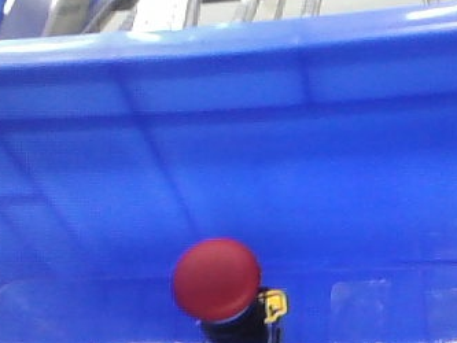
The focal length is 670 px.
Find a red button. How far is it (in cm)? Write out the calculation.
Position in the image: (218, 275)
Endpoints: (173, 280), (260, 280)
Apparent size = 260 - 173 = 87 px
Actual size: about 3.6 cm
Distance = focal length * actual size / apparent size = 670 * 3.6 / 87 = 27.7 cm
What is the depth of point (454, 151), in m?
0.268
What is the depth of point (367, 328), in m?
0.331
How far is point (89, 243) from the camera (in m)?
0.339
